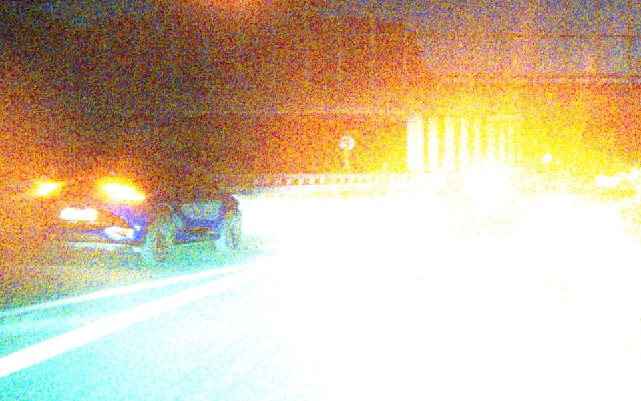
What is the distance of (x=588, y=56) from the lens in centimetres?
6533

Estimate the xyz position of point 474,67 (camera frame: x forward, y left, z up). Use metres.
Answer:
(65.50, -9.48, 7.80)

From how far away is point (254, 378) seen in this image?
26.8 feet

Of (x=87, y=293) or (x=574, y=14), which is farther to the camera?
(x=574, y=14)

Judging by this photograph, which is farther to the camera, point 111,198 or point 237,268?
point 237,268

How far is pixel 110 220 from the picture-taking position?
50.8 feet

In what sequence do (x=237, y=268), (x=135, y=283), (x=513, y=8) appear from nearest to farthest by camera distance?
(x=135, y=283)
(x=237, y=268)
(x=513, y=8)

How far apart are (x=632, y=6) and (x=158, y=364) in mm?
61581

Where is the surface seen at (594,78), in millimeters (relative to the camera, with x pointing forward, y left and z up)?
(65266, -17010, 7205)

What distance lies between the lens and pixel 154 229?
1663 centimetres

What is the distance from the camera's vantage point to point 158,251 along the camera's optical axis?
56.2 ft

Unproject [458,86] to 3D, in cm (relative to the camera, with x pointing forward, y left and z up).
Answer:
(6757, -871, 691)

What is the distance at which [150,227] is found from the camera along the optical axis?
16.5 metres

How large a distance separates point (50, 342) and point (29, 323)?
122cm

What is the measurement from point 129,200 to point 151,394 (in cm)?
855

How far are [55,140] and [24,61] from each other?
23682mm

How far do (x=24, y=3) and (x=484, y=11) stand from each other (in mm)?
28885

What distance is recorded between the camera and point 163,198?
16974 millimetres

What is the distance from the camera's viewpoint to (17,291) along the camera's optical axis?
44.8 feet

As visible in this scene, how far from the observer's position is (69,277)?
15.3 metres

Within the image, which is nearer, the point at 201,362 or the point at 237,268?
the point at 201,362

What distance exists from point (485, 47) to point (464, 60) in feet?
4.95

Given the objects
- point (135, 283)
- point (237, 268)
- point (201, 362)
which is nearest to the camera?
point (201, 362)
